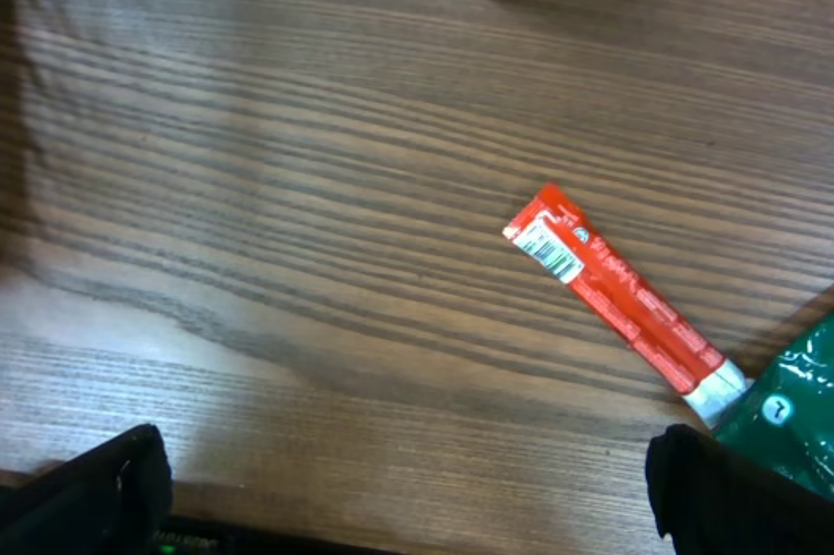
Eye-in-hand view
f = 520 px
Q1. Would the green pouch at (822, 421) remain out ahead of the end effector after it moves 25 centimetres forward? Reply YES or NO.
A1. NO.

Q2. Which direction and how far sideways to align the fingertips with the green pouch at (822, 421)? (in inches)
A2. Probably 7.8 inches right.

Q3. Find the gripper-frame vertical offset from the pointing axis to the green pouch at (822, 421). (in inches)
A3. You'd move 4.0 inches down.

